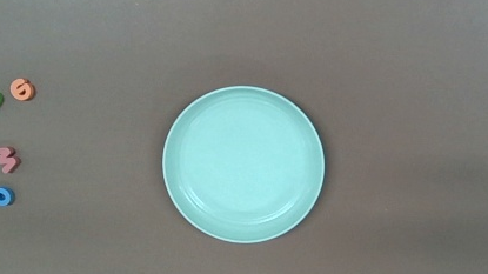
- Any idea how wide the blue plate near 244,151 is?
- 198 millimetres
